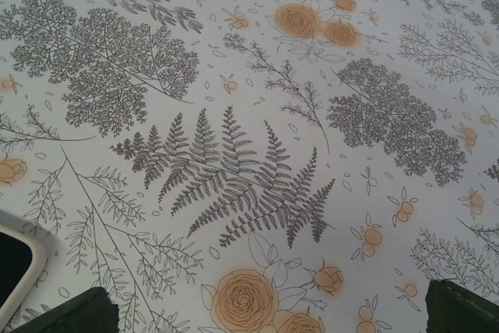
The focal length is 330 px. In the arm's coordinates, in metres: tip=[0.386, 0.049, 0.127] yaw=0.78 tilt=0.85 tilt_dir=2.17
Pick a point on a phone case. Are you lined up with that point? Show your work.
Phone case: at (39, 256)
Spot straight below the gripper: (239, 313)
Error right in the image ≈ -0.118 m
Error up in the image ≈ 0.030 m
Image right, in the arm's axes = (cos(yaw), sin(yaw)) = (cos(0.78), sin(0.78)) = (0.711, 0.703)
Image up, in the arm's axes = (-sin(yaw), cos(yaw)) = (-0.703, 0.711)
Move = error right × image right + error up × image up = -0.118 × (0.711, 0.703) + 0.030 × (-0.703, 0.711) = (-0.105, -0.062) m
Goal = tip + move = (0.386, 0.049) + (-0.105, -0.062) = (0.281, -0.013) m
Distance to move = √((-0.105)² + (-0.062)²) = 0.122 m
Lined up (within 0.02 m)? 0.122 ≥ 0.02, so no
